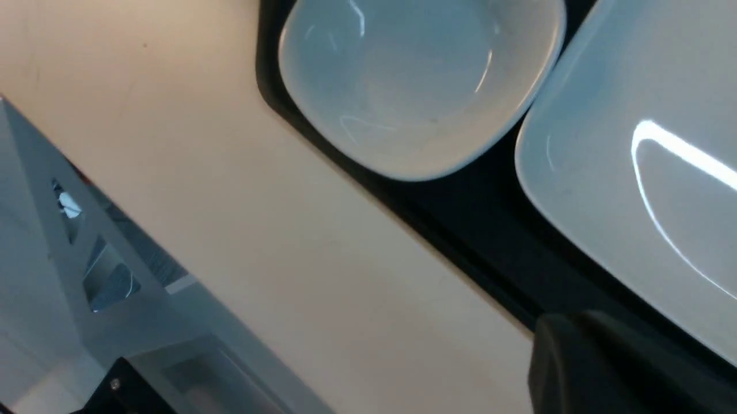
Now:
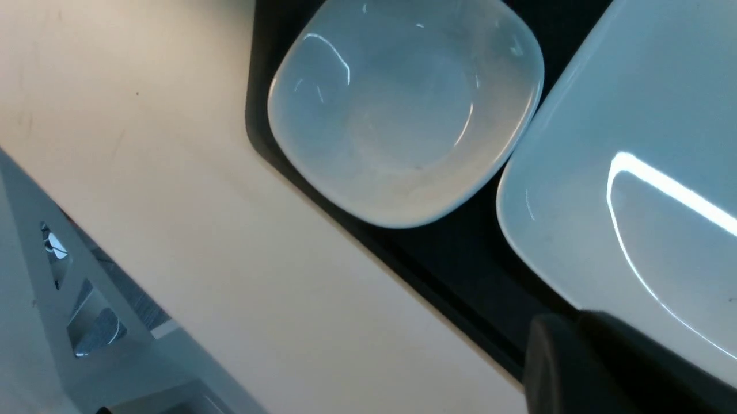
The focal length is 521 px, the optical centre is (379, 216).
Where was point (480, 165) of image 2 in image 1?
[499, 116]
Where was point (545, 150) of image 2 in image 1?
[567, 99]
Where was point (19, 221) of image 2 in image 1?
[29, 177]
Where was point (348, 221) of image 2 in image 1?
[362, 175]
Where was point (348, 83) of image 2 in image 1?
[361, 31]
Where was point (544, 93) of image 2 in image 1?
[566, 41]
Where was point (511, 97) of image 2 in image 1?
[533, 44]
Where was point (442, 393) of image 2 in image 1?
[457, 345]
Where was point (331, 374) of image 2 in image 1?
[346, 327]
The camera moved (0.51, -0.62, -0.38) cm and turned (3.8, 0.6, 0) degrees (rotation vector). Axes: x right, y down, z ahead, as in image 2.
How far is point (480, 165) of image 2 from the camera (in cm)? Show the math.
Same point in image 1: (499, 116)
Lens distortion: small
Corrected for the turn = (499, 116) rotated by (-3.8, -0.6, 0) degrees = (492, 152)
Parallax in y = 152 − 165 = -13 px
Pixels from centre = 152 − 216 = -64 px
Depth = (focal length × move down − pixels from centre × move ahead) / parallax = (521 × (-0.62) − (-64) × (-0.38)) / (-13) = (-323.02 − 24.32) / (-13) = -347.34 / (-13) = 26.7 cm
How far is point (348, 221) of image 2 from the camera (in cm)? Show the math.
Same point in image 1: (362, 175)
Lens distortion: small
Corrected for the turn = (362, 175) rotated by (-3.8, -0.6, 0) degrees = (357, 210)
Parallax in y = 210 − 221 = -11 px
Pixels from centre = 210 − 216 = -6 px
Depth = (focal length × move down − pixels from centre × move ahead) / parallax = (521 × (-0.62) − (-6) × (-0.38)) / (-11) = (-323.02 − 2.28) / (-11) = -325.3 / (-11) = 29.6 cm
